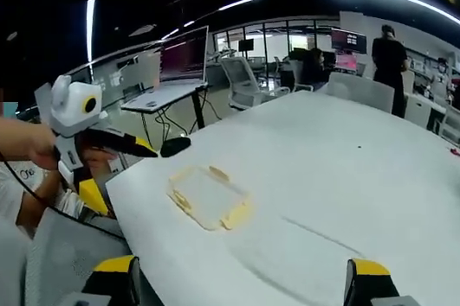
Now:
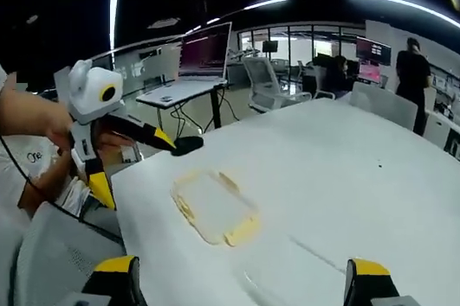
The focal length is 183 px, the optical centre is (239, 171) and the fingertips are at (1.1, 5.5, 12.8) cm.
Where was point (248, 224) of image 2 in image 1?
[241, 208]
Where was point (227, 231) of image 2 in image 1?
[223, 216]
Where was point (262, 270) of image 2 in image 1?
[260, 247]
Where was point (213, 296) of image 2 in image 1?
[217, 276]
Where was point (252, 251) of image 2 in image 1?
[248, 232]
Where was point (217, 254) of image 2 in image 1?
[215, 238]
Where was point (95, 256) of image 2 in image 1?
[98, 255]
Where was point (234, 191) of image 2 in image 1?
[225, 181]
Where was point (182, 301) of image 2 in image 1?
[188, 285]
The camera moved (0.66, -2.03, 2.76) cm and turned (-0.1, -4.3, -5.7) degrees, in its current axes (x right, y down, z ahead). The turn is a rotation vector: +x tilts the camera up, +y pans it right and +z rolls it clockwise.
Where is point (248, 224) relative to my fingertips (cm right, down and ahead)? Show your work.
Match in image 1: (241, 208)
Lens distortion: small
With the camera's turn undone = (241, 208) rotated by (0.1, 4.3, 5.7) degrees = (251, 208)
Disparity in y = 208 - 224 = -16 px
Pixels from centre = 208 - 171 = 37 px
Depth = (focal length × move down - pixels from centre × move ahead) / disparity = (183 × (-2.03) - 37 × 2.76) / (-16) = (-371.49 - 102.12) / (-16) = -473.61 / (-16) = 29.6 cm
Right of the camera ≈ 1.6 cm
Down from the camera ≈ 8.8 cm
From the fingertips = (right, down, depth) - fingertips = (1.6, 8.8, 29.6) - (1.1, 5.5, 12.8) = (0.5, 3.3, 16.8) cm
Between the fingers? no
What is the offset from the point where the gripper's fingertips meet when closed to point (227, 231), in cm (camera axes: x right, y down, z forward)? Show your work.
Match in image 1: (223, 216)
Lens distortion: small
With the camera's turn undone = (223, 216) rotated by (0.1, 4.3, 5.7) degrees = (232, 214)
Disparity in y = 214 - 231 = -17 px
Pixels from centre = 214 - 171 = 43 px
Depth = (focal length × move down - pixels from centre × move ahead) / disparity = (183 × (-2.03) - 43 × 2.76) / (-17) = (-371.49 - 118.68) / (-17) = -490.17 / (-17) = 28.8 cm
Right of the camera ≈ -1.9 cm
Down from the camera ≈ 9.8 cm
From the fingertips = (right, down, depth) - fingertips = (-1.9, 9.8, 28.8) - (1.1, 5.5, 12.8) = (-3.0, 4.3, 16.0) cm
Between the fingers? no
